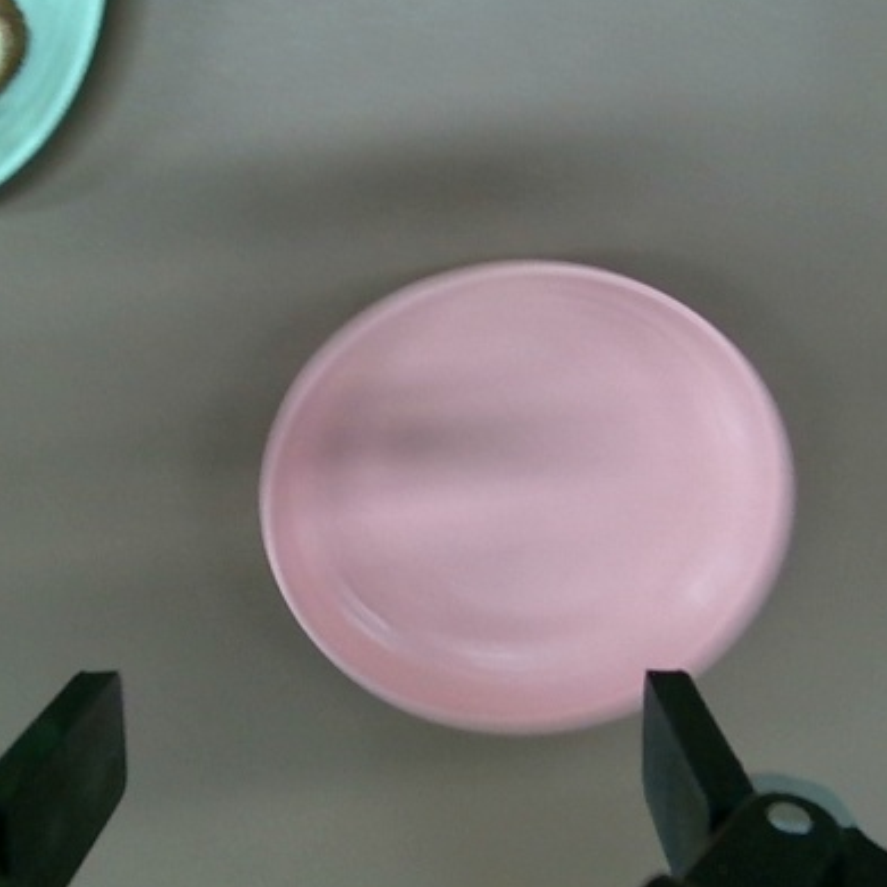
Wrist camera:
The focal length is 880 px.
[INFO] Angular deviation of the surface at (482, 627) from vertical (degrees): 78°
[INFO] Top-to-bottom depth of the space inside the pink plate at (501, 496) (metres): 0.021 m
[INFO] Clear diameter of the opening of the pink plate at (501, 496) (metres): 0.189 m
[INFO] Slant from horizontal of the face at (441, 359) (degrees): 11°
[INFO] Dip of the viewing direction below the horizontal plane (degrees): 65°
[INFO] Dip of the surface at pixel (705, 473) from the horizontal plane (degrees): 23°
